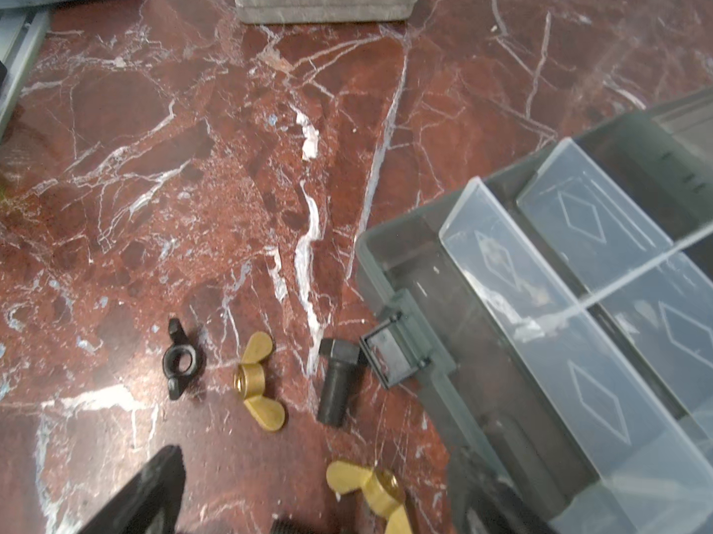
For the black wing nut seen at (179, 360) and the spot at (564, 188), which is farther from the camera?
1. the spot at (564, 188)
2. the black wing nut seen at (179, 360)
1
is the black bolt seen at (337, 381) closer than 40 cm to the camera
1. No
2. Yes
2
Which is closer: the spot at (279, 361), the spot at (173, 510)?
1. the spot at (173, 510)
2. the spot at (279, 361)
1
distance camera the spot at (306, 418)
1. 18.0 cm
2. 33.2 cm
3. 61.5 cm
1
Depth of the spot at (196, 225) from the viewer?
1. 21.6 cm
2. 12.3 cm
1
